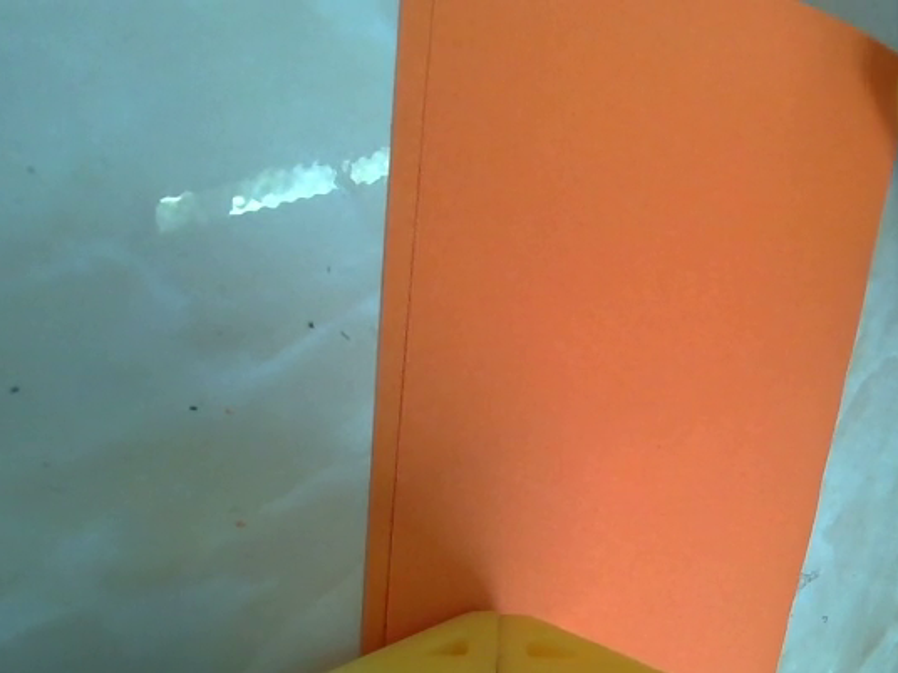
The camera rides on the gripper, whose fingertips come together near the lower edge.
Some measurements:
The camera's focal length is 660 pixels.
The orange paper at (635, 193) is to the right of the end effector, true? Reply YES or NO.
YES.
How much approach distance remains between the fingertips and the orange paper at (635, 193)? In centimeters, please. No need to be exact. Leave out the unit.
2
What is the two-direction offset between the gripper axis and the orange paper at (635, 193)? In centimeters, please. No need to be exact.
2 right / 6 up
